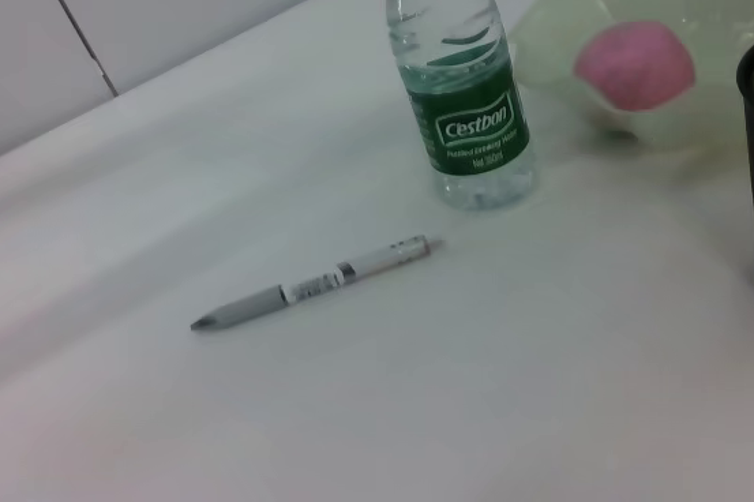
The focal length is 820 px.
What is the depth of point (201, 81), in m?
0.787
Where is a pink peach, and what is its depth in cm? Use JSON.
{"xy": [634, 67], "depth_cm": 45.5}
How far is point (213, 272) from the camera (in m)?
0.511
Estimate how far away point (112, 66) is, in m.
0.822
